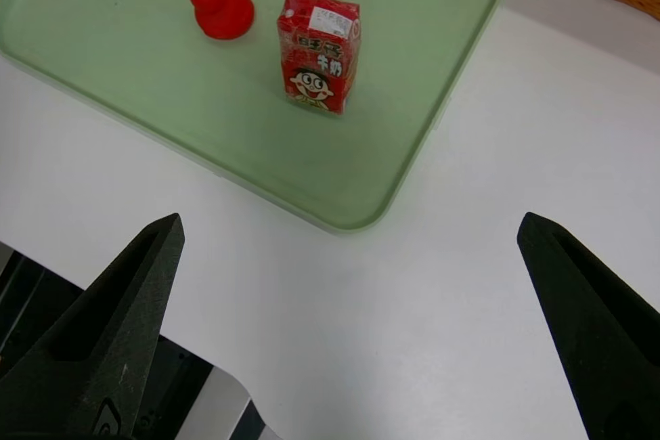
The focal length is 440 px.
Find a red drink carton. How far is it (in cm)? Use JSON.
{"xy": [318, 22], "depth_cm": 26.7}
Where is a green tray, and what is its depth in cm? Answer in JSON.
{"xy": [126, 51], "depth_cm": 37.4}
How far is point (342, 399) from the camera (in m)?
0.349
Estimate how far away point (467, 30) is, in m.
0.352
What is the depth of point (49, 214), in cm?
37.6
